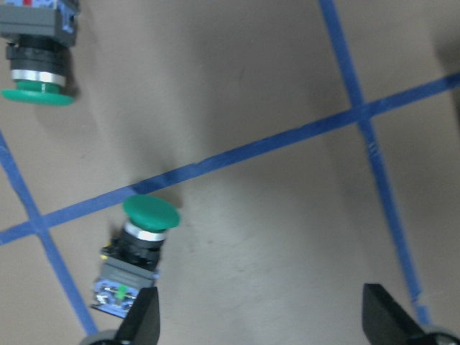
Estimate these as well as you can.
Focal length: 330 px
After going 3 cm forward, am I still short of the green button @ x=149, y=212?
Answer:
yes
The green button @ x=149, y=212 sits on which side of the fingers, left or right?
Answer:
The green button @ x=149, y=212 is positioned to the gripper's left.
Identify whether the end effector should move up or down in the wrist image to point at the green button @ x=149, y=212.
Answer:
To face the green button @ x=149, y=212 head-on, the arm should shift in its camera frame up.
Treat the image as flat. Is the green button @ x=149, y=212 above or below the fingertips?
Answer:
The green button @ x=149, y=212 appears above the fingertips in the image.
